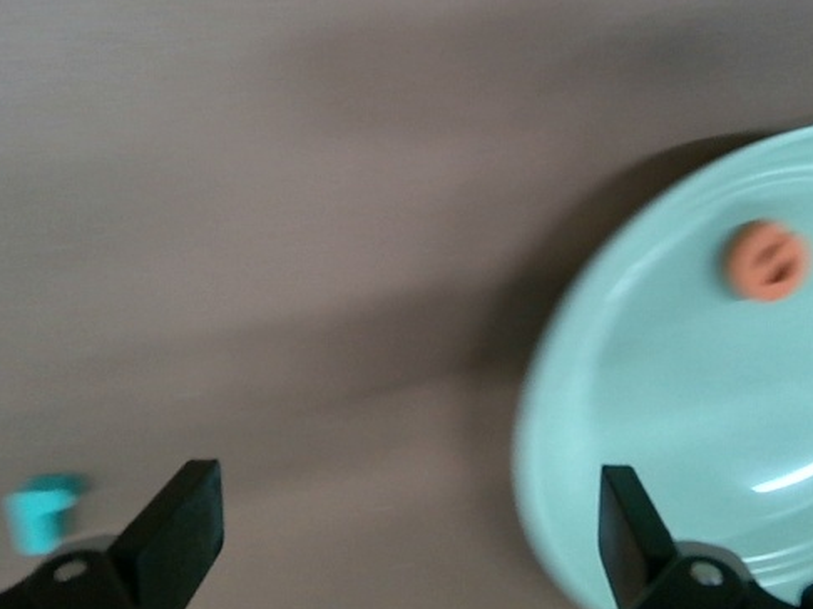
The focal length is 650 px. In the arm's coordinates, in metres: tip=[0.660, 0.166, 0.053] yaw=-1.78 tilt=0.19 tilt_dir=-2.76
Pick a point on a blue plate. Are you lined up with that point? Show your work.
Blue plate: at (807, 432)
Where the gripper would land: (407, 377)
Error right in the picture ≈ 0.148 m
Error up in the picture ≈ -0.032 m
Picture right, in the arm's axes = (cos(yaw), sin(yaw)) = (cos(-1.78), sin(-1.78)) = (-0.208, -0.978)
Picture up, in the arm's axes = (-sin(yaw), cos(yaw)) = (0.978, -0.208)
Move = error right × picture right + error up × picture up = 0.148 × (-0.208, -0.978) + (-0.032) × (0.978, -0.208) = (-0.062, -0.138) m
Goal = tip + move = (0.660, 0.166) + (-0.062, -0.138) = (0.598, 0.028) m
Length of the move = √((-0.062)² + (-0.138)²) = 0.151 m
Lined up (within 0.02 m)? 0.151 ≥ 0.02, so no
